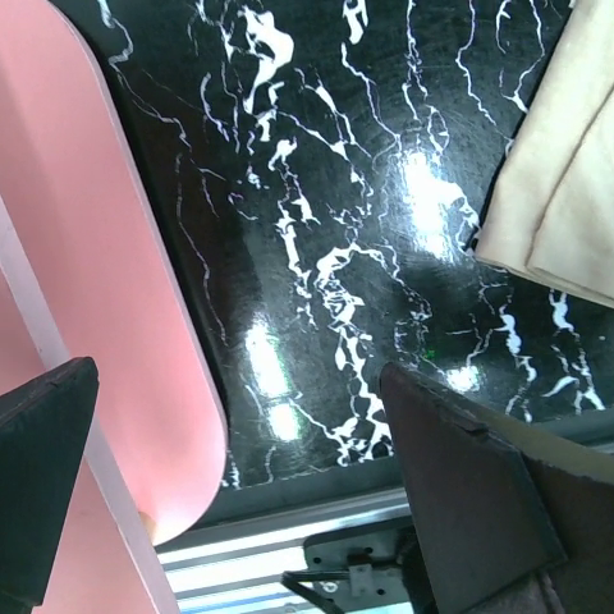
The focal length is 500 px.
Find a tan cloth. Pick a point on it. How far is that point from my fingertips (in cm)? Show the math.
Where the fingertips would meet: at (238, 376), depth ≈ 14.9 cm
Tan cloth: at (568, 224), depth ≈ 30.1 cm
Ahead = object depth - fingertip depth = 30.1 - 14.9 = 15.2 cm
Right of the fingertips ≈ 19.9 cm
Down from the fingertips ≈ -7.2 cm
Total distance = √(ahead² + right² + down²) = √(15.2² + 19.9² + (-7.2)²) = 26.1 cm
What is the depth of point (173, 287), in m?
0.31
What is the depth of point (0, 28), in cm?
27.9
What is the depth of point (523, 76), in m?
0.29
